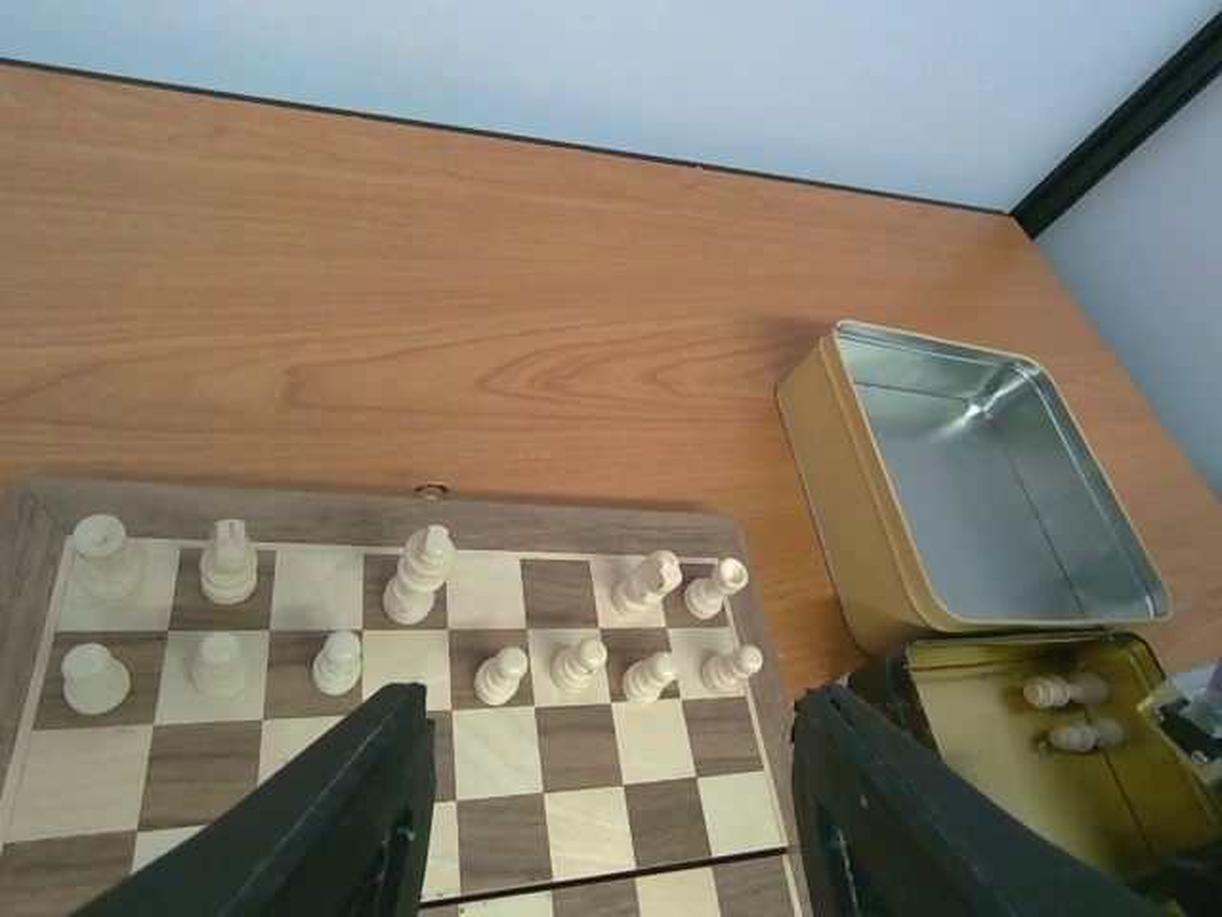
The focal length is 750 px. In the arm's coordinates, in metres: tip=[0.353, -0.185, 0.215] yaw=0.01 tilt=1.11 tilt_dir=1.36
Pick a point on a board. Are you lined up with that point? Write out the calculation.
Board: at (604, 784)
Spot straight below the gripper: (374, 893)
Offset right in the picture ≈ 0.071 m
Offset up in the picture ≈ 0.035 m
Picture right, in the arm's axes = (cos(yaw), sin(yaw)) = (cos(0.01), sin(0.01)) = (1.000, 0.010)
Picture up, in the arm's axes = (-sin(yaw), cos(yaw)) = (-0.010, 1.000)
Move = offset right · picture right + offset up · picture up = 0.071 · (1.000, 0.010) + 0.035 · (-0.010, 1.000) = (0.071, 0.036) m
New position = tip + move = (0.353, -0.185) + (0.071, 0.036) = (0.424, -0.149) m
Length of the move = √(0.071² + 0.036²) = 0.080 m
Lined up (within 0.02 m)? 0.080 ≥ 0.02, so no
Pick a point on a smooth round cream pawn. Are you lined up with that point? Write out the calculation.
Smooth round cream pawn: at (96, 677)
Spot straight below the gripper: (374, 893)
Offset right in the picture ≈ -0.093 m
Offset up in the picture ≈ 0.044 m
Picture right, in the arm's axes = (cos(yaw), sin(yaw)) = (cos(0.01), sin(0.01)) = (1.000, 0.010)
Picture up, in the arm's axes = (-sin(yaw), cos(yaw)) = (-0.010, 1.000)
Move = offset right · picture right + offset up · picture up = -0.093 · (1.000, 0.010) + 0.044 · (-0.010, 1.000) = (-0.093, 0.043) m
New position = tip + move = (0.353, -0.185) + (-0.093, 0.043) = (0.260, -0.142) m
Length of the move = √((-0.093)² + 0.043²) = 0.102 m
Lined up (within 0.02 m)? 0.102 ≥ 0.02, so no
